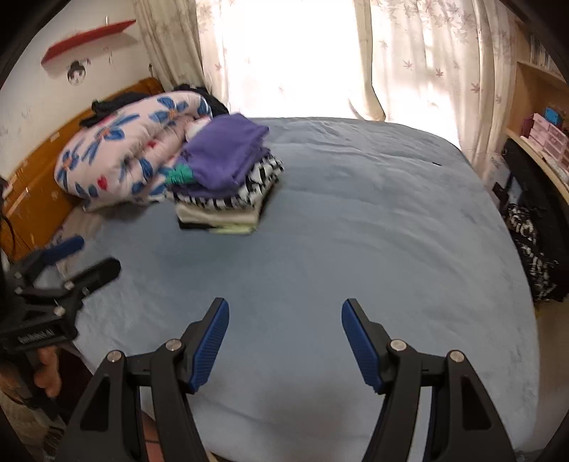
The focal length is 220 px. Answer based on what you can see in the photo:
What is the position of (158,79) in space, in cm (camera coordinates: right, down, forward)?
(-94.5, -123.2, 105.2)

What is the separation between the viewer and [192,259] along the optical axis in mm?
572

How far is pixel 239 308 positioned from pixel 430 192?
71.6 cm

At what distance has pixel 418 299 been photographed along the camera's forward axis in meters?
0.419

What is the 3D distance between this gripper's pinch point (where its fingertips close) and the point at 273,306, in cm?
34.1

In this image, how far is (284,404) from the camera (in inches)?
12.30

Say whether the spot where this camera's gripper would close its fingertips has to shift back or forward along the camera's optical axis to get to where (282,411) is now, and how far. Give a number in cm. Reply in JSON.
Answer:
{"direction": "forward", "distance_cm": 17.5}

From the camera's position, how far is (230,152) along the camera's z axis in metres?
0.556

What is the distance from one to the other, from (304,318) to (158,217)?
640 mm

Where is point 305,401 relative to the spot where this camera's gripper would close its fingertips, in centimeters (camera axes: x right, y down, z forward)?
(3.4, 24.0, 18.5)

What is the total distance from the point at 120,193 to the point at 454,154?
1476 mm

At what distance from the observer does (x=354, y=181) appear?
69.9cm

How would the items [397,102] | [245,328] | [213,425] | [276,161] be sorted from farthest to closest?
[397,102], [276,161], [245,328], [213,425]

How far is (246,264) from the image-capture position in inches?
21.30

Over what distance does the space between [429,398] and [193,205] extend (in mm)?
765

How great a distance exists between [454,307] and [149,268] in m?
0.829

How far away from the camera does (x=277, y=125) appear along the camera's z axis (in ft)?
3.607

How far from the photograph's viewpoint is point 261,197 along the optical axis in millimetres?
642

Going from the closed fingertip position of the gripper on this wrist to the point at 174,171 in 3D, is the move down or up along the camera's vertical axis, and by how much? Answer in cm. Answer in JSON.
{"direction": "up", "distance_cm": 23.9}

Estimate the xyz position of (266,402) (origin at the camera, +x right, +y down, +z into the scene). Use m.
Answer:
(-0.035, 0.281, 0.317)

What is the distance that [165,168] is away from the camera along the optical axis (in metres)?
0.785

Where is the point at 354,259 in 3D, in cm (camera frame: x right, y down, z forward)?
(16.8, 3.6, 51.2)

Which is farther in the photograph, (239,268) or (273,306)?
(239,268)

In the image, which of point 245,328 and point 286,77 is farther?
point 286,77

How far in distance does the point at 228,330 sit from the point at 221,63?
1.443m

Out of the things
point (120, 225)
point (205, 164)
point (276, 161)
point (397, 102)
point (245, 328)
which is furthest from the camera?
point (397, 102)

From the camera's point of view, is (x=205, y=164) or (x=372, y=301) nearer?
(x=372, y=301)
